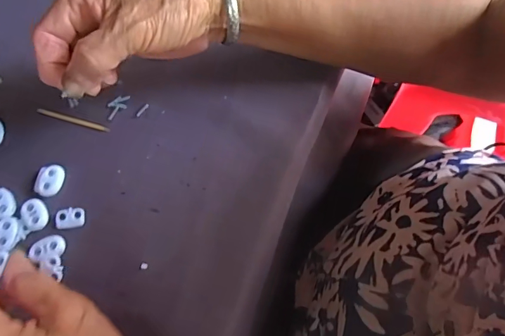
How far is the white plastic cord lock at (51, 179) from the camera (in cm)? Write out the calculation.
Edge pixels: (49, 165), (49, 197)
True span ≈ 2.3 cm
Span in the image = 197 - 165 = 32 px
Focal length ≈ 430 px
Distance = focal length × true span / span in the image = 430 × 2.3 / 32 = 30.9 cm
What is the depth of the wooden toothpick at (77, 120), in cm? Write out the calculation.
Edge pixels: (37, 110), (109, 130)
True span ≈ 5.8 cm
Span in the image = √((109 - 37)² + (130 - 110)²) = 75 px
Distance = focal length × true span / span in the image = 430 × 5.8 / 75 = 33.3 cm
